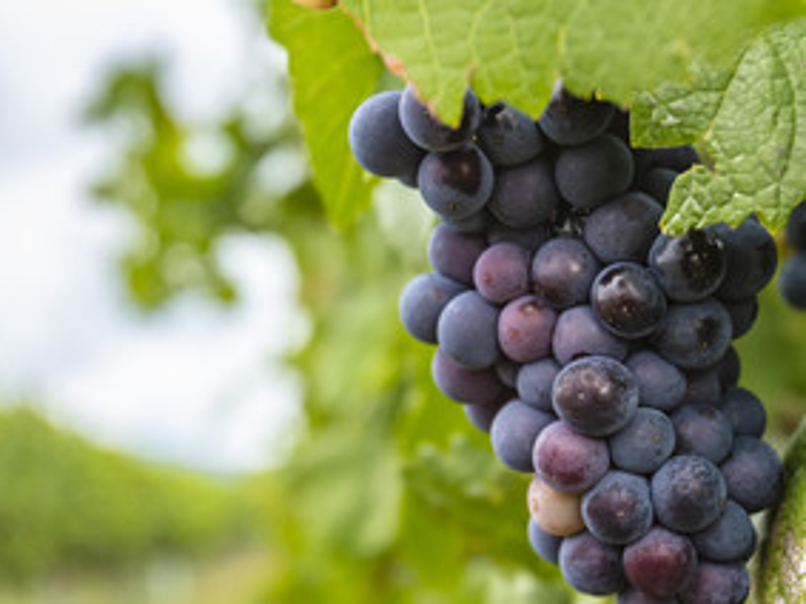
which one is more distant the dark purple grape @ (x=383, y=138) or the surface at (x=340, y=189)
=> The surface at (x=340, y=189).
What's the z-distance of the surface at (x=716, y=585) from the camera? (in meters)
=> 0.251 m.
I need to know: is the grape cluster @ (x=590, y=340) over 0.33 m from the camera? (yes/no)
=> No.
